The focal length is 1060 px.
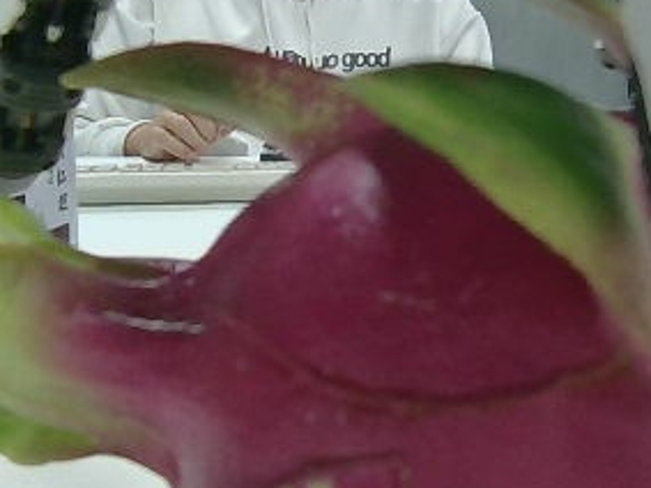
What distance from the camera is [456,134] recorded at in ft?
0.342

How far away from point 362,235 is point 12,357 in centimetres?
5.4

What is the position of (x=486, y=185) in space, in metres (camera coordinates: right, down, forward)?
(0.016, -0.006, 0.104)

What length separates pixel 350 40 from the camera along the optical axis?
4.528 feet

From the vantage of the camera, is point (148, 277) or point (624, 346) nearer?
point (624, 346)

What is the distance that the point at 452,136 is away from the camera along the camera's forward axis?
105 mm

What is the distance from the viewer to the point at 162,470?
0.144 metres

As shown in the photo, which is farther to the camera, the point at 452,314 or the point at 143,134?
the point at 143,134

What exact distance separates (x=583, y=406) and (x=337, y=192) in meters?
0.036

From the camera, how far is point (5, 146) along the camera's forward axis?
0.534ft

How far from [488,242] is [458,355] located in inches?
0.49

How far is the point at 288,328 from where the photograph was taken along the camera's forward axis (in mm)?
119

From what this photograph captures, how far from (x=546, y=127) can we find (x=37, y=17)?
0.077m

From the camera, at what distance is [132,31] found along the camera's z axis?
4.491 feet

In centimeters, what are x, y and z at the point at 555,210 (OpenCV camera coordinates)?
(2.2, -0.3, 10.2)

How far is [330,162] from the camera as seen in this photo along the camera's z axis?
4.90 inches

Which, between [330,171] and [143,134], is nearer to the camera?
[330,171]

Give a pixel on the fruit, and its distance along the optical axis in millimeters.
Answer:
(442, 482), 112 millimeters
